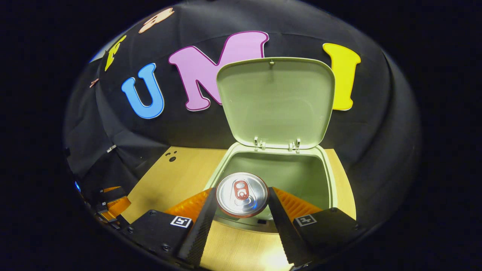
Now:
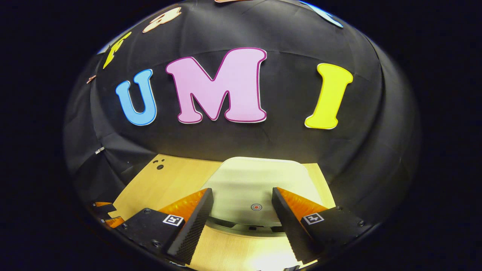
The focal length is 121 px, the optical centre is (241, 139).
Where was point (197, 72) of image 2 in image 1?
[200, 59]
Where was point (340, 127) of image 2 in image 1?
[355, 109]
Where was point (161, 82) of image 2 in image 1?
[165, 74]
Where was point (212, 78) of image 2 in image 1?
[216, 63]
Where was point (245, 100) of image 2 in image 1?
hidden
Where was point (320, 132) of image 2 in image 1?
[335, 114]
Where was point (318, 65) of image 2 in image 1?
[323, 45]
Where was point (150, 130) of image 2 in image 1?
[159, 122]
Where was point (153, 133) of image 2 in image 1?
[163, 125]
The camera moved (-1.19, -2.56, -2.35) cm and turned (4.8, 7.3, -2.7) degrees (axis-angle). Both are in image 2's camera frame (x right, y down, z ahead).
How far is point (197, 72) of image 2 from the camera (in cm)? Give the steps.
Match in image 1: (200, 59)
Lens distortion: too large to triangulate
Depth ≈ 31.5 cm
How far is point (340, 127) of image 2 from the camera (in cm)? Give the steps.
Match in image 1: (355, 109)
Lens distortion: too large to triangulate
Depth ≈ 37.3 cm
